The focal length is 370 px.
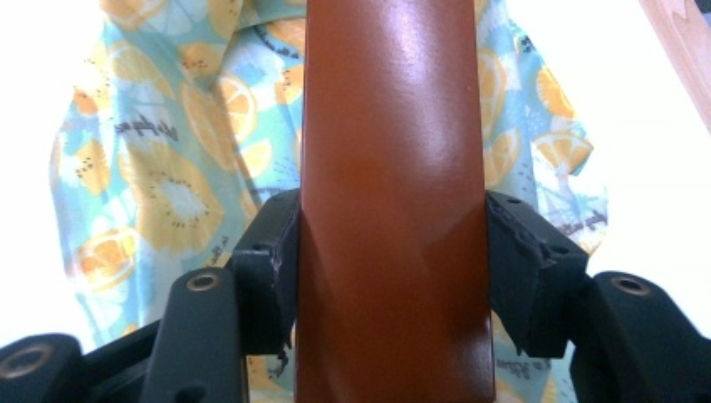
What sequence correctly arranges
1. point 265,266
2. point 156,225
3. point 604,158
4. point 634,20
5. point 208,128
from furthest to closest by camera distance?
point 634,20 > point 604,158 > point 208,128 > point 156,225 > point 265,266

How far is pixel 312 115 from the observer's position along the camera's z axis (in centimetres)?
8.6

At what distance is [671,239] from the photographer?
0.804 feet

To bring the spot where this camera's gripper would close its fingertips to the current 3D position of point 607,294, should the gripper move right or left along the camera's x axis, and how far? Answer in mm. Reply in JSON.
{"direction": "right", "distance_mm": 33}

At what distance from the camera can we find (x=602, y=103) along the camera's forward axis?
10.29 inches

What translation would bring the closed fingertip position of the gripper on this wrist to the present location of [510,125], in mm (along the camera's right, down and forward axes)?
(55, -38, 38)

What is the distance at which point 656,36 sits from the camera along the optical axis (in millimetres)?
282

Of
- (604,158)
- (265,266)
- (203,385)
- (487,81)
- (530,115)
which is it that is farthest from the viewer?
(604,158)

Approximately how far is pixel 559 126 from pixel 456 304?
159mm

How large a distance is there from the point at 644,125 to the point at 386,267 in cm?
28.2

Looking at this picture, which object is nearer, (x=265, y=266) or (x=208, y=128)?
(x=265, y=266)

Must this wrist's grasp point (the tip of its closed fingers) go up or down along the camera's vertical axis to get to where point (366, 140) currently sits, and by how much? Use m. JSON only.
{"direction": "up", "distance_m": 0.020}

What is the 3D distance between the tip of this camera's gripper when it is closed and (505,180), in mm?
65

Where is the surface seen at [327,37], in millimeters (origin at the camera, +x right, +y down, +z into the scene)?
(-7, -40, 90)

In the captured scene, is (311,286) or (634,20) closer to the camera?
(311,286)

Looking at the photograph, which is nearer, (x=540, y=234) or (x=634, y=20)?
(x=540, y=234)

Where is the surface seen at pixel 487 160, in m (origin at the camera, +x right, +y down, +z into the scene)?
(0.058, -0.018, 0.159)

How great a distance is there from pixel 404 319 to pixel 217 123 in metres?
0.162

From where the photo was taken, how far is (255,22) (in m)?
0.220

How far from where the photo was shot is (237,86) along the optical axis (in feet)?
0.710

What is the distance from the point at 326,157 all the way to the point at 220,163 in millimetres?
118

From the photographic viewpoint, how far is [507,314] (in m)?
0.078

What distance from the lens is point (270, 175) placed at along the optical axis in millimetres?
210

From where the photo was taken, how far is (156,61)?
0.158 meters

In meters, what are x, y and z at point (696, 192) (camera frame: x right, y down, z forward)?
(0.241, -0.006, 0.255)

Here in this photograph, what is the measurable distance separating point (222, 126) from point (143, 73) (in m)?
0.061

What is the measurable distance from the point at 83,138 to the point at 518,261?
0.728 ft
